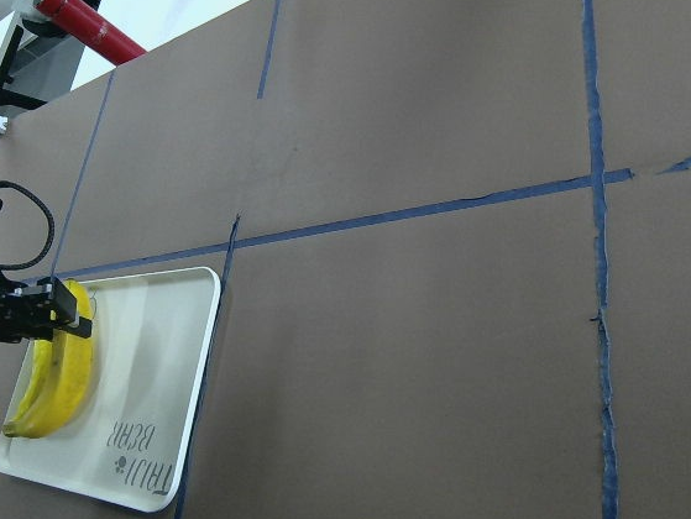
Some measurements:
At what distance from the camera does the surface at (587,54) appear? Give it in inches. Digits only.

19.2

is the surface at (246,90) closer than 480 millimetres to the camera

No

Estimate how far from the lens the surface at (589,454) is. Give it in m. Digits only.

0.378

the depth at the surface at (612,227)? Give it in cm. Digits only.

42.3

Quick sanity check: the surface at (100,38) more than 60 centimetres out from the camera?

Yes

